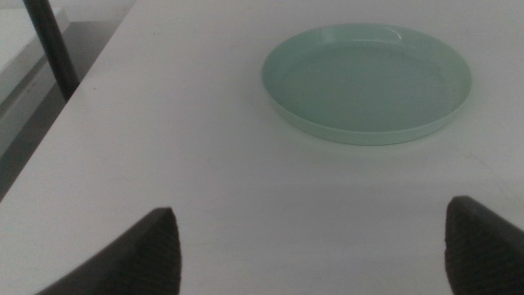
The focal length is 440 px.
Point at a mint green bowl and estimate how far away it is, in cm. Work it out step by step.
Position in the image: (367, 82)
Edges: (264, 84), (471, 84)
Size in pixels = 471 - 264 = 207 px
True size ≈ 18.4 cm
Depth = focal length · true size / size in pixels = 440 · 18.4 / 207 = 39.1 cm
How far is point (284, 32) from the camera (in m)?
0.510
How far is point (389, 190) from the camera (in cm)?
30.7
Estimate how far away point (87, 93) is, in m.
0.416
